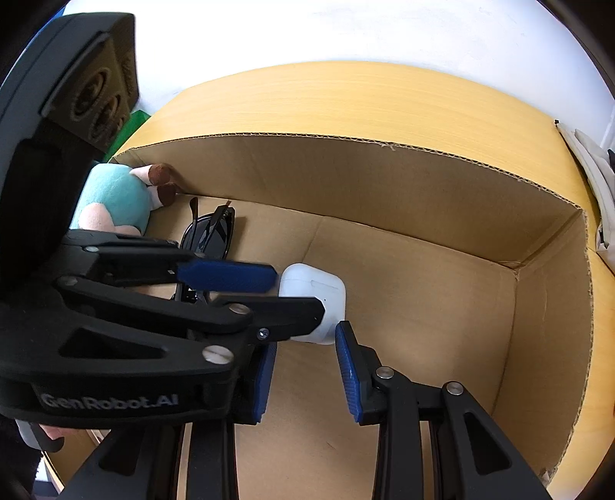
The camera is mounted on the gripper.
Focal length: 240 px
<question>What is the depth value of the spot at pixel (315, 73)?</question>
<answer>36.3 centimetres</answer>
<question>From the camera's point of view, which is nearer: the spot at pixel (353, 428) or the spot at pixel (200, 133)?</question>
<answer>The spot at pixel (353, 428)</answer>
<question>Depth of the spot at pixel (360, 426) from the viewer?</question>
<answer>11.5 centimetres</answer>
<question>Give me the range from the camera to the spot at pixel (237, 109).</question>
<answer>34.4 centimetres</answer>
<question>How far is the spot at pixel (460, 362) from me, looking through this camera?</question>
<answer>11.7 centimetres</answer>
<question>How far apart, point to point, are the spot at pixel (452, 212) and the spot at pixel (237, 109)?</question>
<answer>39.3 centimetres</answer>
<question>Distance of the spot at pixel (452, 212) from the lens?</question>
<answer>11.9 centimetres</answer>
